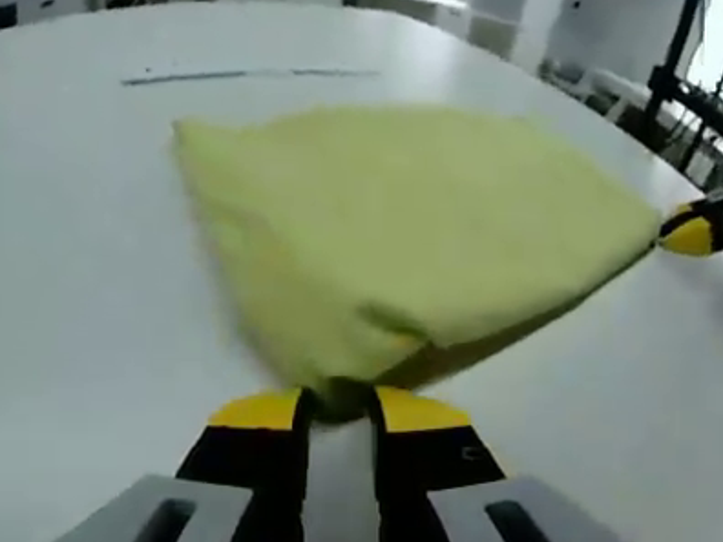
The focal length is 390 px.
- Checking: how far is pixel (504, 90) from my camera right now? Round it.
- Roughly 50 centimeters.
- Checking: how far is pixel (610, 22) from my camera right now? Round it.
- Roughly 302 centimeters.
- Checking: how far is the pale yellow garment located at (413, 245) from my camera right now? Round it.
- Roughly 17 centimeters.
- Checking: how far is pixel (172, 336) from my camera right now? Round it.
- Roughly 13 centimeters.
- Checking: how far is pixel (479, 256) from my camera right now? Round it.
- Roughly 18 centimeters.
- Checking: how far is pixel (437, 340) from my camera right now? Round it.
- Roughly 14 centimeters.
